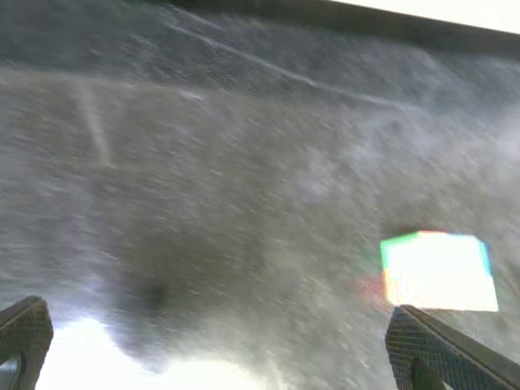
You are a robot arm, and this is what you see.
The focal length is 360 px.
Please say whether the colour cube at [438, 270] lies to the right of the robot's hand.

yes

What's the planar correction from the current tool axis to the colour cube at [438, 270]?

right 18.1 cm; down 12.0 cm

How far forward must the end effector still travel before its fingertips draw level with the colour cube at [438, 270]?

16.2 cm

